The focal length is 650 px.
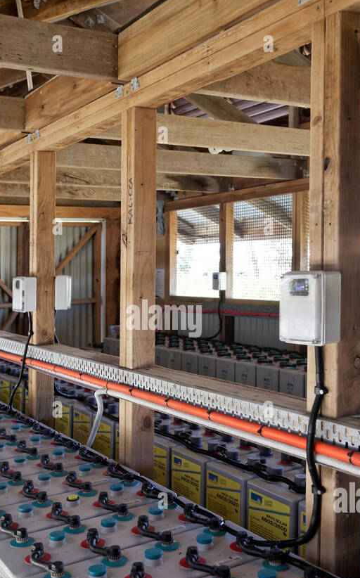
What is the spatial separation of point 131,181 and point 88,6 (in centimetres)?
156

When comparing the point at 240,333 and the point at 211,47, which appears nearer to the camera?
the point at 211,47

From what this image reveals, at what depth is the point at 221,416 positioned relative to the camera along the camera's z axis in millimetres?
2609

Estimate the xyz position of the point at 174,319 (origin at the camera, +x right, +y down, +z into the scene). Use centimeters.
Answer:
(-10, 50, 1053)

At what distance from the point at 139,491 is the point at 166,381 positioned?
1.71 feet

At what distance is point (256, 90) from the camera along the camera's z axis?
3.66 metres

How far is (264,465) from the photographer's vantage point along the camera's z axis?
287 cm

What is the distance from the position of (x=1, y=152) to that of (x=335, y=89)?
370cm

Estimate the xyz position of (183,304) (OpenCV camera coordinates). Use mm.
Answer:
(47, 255, 10105)

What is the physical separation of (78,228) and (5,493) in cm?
948

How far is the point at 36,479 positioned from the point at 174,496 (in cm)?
75

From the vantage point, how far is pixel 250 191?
8394 millimetres

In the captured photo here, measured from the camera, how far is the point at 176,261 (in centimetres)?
1037

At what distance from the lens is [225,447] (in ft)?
10.6

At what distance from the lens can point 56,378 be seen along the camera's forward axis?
6.08 m

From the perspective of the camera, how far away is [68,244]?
1193 centimetres

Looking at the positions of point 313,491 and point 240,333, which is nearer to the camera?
point 313,491

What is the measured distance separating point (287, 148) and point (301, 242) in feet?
8.08

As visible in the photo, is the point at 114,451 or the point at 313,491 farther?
the point at 114,451

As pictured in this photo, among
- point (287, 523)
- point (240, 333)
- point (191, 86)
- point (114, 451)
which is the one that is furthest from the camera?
point (240, 333)

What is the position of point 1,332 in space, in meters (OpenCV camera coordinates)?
(-1.63, 0.40, 5.87)

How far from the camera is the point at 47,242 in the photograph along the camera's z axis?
4593mm

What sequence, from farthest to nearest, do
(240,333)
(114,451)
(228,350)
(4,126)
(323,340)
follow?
(240,333), (228,350), (4,126), (114,451), (323,340)
